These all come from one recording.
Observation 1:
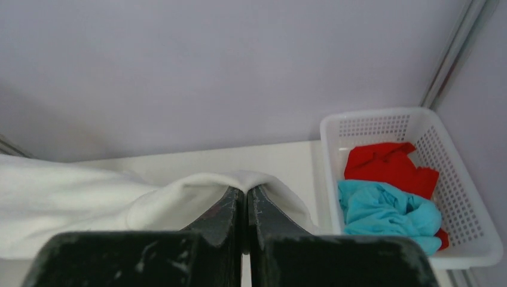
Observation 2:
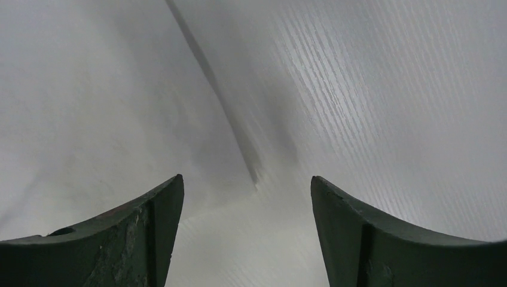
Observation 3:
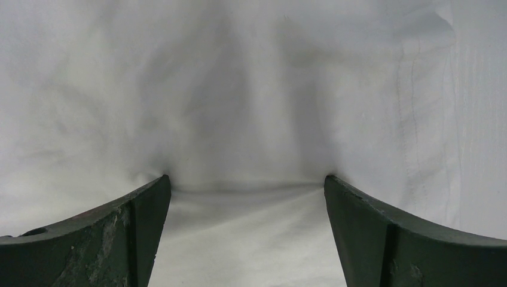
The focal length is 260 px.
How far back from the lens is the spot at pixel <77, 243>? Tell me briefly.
Around 6.9 centimeters.
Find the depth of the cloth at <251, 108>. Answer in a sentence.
I'd say 13.4 centimeters.
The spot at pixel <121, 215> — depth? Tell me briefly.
9.2 centimeters or so.
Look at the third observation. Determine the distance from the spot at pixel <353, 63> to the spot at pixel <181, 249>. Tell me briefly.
About 14.8 centimeters apart.
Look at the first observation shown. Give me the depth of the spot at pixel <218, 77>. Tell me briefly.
57.9 centimeters.
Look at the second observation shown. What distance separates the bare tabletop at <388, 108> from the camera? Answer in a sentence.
I'd estimate 15.7 centimeters.
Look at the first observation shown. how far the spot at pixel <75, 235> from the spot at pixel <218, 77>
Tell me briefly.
~57.2 centimeters
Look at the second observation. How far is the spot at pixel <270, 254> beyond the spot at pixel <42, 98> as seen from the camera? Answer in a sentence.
The spot at pixel <270, 254> sits 4.1 centimeters further back.
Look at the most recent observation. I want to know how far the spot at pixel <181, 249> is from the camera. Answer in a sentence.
I'd say 16.4 centimeters.
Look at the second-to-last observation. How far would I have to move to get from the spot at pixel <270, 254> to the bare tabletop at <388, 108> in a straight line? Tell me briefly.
Somewhere around 13.2 centimeters.
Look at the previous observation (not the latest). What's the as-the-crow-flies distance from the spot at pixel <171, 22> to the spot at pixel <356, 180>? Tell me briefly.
roughly 14.9 centimeters
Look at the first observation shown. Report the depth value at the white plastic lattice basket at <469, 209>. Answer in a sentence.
That's 47.6 centimeters.
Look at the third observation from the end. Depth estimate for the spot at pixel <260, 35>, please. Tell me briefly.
49.6 centimeters or so.
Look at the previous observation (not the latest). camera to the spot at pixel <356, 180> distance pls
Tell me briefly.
Close to 17.4 centimeters.
